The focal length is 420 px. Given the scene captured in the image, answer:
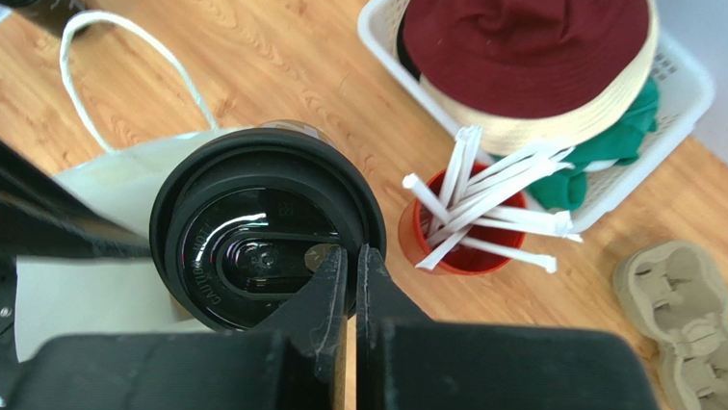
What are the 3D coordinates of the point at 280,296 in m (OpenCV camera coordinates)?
(-0.032, 0.035, 0.158)

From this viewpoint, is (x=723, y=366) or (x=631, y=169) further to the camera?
(x=723, y=366)

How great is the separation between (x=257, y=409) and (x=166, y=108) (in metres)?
0.605

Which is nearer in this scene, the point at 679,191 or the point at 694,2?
the point at 694,2

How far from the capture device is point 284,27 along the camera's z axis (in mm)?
581

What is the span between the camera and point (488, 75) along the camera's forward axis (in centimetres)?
41.8

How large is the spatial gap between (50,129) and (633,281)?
0.756m

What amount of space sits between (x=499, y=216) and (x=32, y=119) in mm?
613

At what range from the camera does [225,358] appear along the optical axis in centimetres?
3.2

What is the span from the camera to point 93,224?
0.141 meters

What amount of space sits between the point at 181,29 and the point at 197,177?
0.531 meters

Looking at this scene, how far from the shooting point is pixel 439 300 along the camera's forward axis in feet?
1.724

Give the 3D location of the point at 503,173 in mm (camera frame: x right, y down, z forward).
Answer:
(127, -29, 383)

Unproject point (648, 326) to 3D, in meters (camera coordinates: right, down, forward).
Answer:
(0.315, 0.135, 0.464)

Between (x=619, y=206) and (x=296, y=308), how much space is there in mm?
584

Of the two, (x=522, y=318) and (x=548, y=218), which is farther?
(x=522, y=318)

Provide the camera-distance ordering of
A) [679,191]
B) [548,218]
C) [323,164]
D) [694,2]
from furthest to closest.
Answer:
[679,191], [694,2], [548,218], [323,164]

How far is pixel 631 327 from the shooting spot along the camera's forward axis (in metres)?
0.528

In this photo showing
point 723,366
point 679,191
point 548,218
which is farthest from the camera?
point 679,191

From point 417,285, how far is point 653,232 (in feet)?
1.044

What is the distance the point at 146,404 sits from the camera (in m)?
0.030

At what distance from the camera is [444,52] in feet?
1.410

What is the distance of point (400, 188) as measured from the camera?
0.548 meters
